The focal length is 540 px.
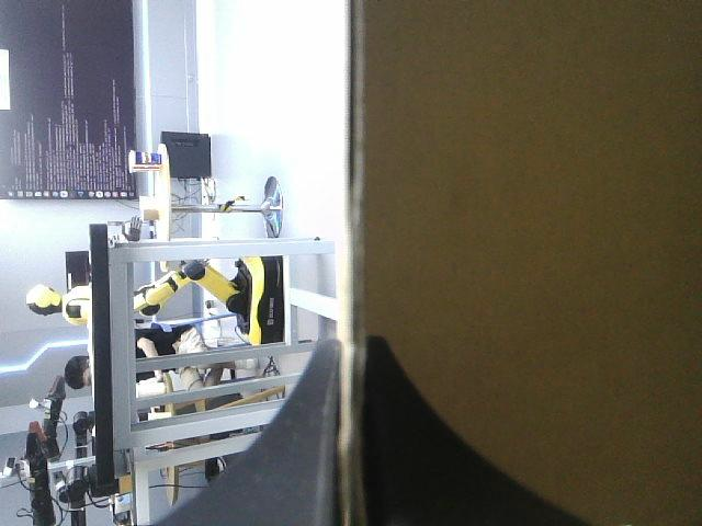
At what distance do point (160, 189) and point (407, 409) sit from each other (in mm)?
3626

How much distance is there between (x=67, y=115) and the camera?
17.178ft

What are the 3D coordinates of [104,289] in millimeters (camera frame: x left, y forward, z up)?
(739, 1670, -165)

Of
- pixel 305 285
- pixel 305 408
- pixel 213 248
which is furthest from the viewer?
pixel 305 285

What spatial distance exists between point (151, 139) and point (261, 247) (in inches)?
158.27

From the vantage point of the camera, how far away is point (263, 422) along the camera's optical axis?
200.4 cm

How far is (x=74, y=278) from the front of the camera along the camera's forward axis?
5.019m

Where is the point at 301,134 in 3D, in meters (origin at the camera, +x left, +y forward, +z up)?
(0.287, 3.414, 0.642)

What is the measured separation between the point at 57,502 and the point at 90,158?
399.3 cm

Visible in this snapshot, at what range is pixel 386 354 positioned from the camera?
107 millimetres

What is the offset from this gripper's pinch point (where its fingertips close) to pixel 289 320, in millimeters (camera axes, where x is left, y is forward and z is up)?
(337, 3031, -462)

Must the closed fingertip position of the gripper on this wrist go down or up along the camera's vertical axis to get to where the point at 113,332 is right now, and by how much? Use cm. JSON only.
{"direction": "down", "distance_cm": 27.1}

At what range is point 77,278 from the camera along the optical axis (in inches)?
198.36

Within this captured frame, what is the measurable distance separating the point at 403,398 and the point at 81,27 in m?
6.177

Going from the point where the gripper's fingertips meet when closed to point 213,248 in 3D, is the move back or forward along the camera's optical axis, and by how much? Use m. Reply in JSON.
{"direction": "forward", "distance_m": 1.792}

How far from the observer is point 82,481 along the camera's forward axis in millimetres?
1996

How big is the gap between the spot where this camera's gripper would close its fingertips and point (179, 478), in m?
2.577

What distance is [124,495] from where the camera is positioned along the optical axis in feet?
6.384

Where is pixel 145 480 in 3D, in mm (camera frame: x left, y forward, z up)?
(689, 1877, -840)

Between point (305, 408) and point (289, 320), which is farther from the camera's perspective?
point (289, 320)

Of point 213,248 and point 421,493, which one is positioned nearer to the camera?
point 421,493

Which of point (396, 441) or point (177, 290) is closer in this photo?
point (396, 441)

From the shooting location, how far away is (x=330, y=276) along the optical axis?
2817mm

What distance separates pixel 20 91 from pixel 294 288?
3.803 meters

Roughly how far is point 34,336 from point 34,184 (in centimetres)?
140.4

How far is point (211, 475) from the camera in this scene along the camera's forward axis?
2.332 metres

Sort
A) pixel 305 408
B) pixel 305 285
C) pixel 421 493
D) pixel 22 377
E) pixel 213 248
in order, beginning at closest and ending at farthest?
pixel 421 493 → pixel 305 408 → pixel 213 248 → pixel 305 285 → pixel 22 377
